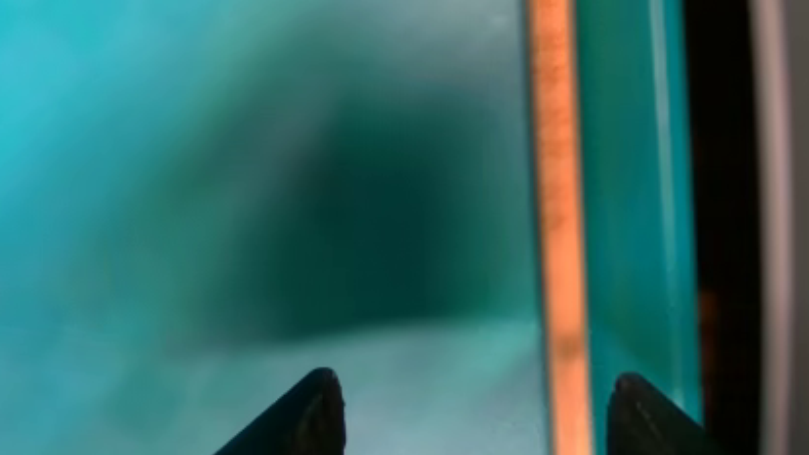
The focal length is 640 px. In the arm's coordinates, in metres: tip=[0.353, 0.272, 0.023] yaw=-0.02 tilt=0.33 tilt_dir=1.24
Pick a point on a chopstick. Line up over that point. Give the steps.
Chopstick: at (550, 118)
Where the gripper would land: (458, 340)
Error right in the image: about 0.016 m
Error up in the image: about 0.043 m
Image right, in the arm's axes = (cos(yaw), sin(yaw)) = (cos(-0.02), sin(-0.02)) = (1.000, -0.020)
Image up, in the arm's axes = (-sin(yaw), cos(yaw)) = (0.020, 1.000)
Move = error right * image right + error up * image up = 0.016 * (1.000, -0.020) + 0.043 * (0.020, 1.000) = (0.017, 0.043) m
Goal = tip + move = (0.353, 0.272) + (0.017, 0.043) = (0.370, 0.315) m
Length of the move = sqrt(0.017^2 + 0.043^2) = 0.046 m
Already lined up (within 0.02 m)? 0.046 >= 0.02, so no
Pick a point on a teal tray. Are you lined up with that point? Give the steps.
Teal tray: at (147, 57)
Where the gripper would land: (458, 340)
Error right in the image: about -0.055 m
Error up in the image: about 0.053 m
Image right, in the arm's axes = (cos(yaw), sin(yaw)) = (cos(-0.02), sin(-0.02)) = (1.000, -0.020)
Image up, in the arm's axes = (-sin(yaw), cos(yaw)) = (0.020, 1.000)
Move = error right * image right + error up * image up = -0.055 * (1.000, -0.020) + 0.053 * (0.020, 1.000) = (-0.054, 0.054) m
Goal = tip + move = (0.353, 0.272) + (-0.054, 0.054) = (0.299, 0.326) m
Length of the move = sqrt((-0.054)^2 + 0.054^2) = 0.076 m
Lined up (within 0.02 m)? 0.076 >= 0.02, so no
